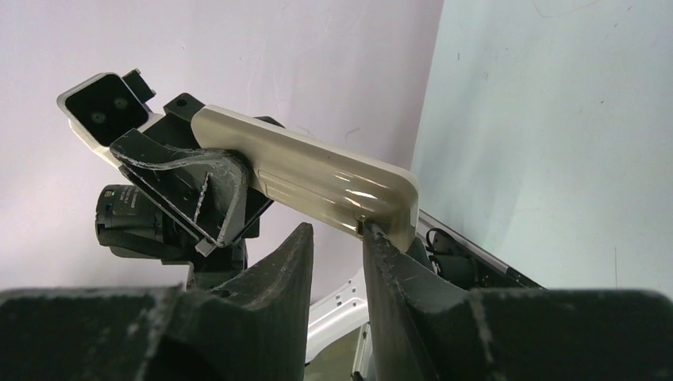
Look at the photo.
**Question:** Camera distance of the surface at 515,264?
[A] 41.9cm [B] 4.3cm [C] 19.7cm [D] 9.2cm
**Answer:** A

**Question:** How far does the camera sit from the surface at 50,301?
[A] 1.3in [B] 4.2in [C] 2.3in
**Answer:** A

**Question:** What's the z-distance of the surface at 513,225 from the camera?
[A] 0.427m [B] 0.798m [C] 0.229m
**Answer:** A

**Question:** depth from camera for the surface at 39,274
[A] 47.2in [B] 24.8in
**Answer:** B

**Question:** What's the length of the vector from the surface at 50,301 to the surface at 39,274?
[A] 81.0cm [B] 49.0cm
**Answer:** A

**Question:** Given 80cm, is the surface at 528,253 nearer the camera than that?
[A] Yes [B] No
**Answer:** A

